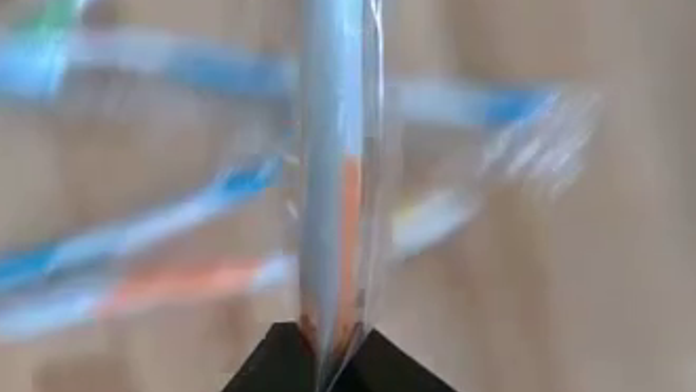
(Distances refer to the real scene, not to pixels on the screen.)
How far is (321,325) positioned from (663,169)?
0.160 metres

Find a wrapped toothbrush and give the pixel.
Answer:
(327,167)

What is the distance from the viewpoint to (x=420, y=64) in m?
0.224

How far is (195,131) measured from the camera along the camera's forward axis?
22.9cm

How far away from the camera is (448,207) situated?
226 mm

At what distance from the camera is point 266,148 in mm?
228

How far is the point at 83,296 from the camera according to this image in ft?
0.757

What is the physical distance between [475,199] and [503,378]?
60 mm

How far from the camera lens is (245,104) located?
22.7cm

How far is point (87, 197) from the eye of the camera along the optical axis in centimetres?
23.3

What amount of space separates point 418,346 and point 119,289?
105 millimetres

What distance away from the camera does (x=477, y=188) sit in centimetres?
22.5

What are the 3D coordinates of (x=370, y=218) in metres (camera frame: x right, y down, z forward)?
(0.007, 0.007, 0.227)

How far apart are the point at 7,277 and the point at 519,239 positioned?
0.593 feet

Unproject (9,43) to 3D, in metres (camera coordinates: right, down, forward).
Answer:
(-0.120, -0.054, 0.230)
